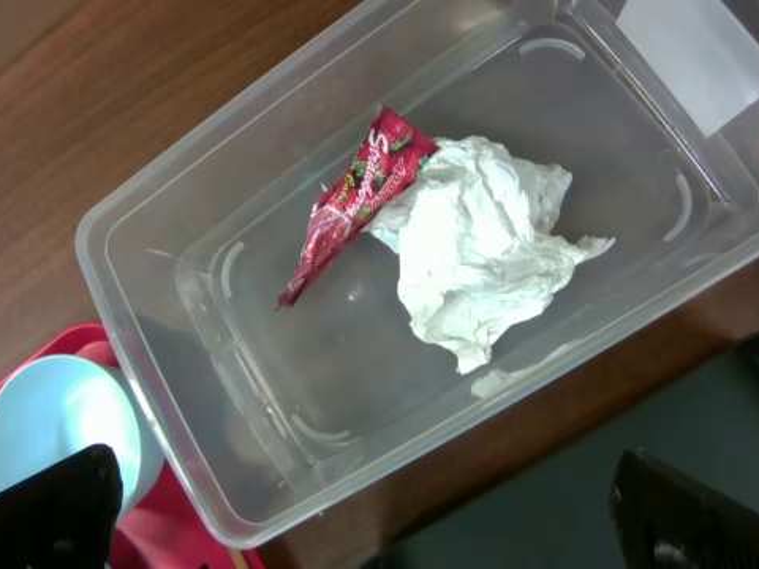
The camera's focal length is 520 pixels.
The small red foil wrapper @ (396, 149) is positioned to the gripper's right.
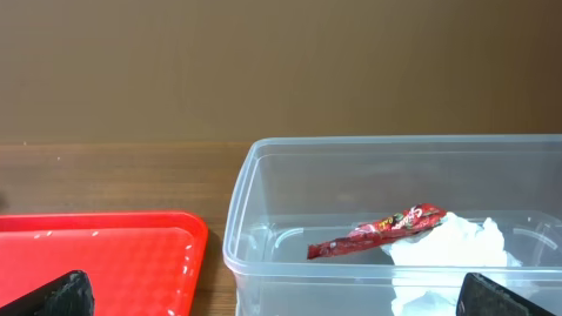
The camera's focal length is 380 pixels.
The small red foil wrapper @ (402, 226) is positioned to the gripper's right.
